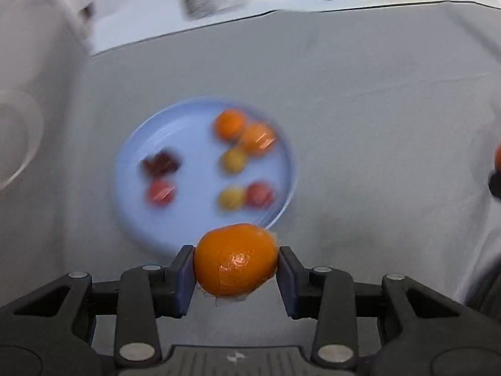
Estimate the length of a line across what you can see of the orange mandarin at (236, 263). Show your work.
Real size: about 3.0 cm
Edges: (233, 225), (239, 297)
Size in the image = sqrt((239 - 233)^2 + (297 - 225)^2) = 72 px
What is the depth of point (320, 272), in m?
0.099
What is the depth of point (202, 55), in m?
0.500
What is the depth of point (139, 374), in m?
0.052
